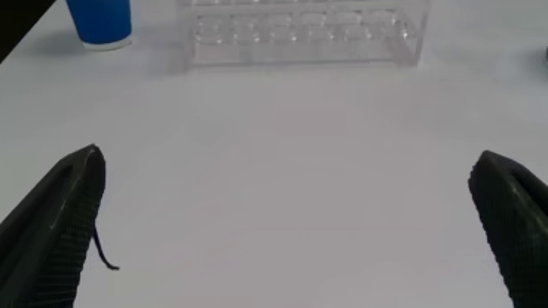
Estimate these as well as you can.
the point at x=349, y=106 distance from lens: 43.2 centimeters
measured depth of the point at x=325, y=179: 35.3 centimeters
range the point at x=337, y=31 to the point at x=349, y=106: 9.2 centimeters
the point at x=360, y=276 depth: 28.3 centimeters
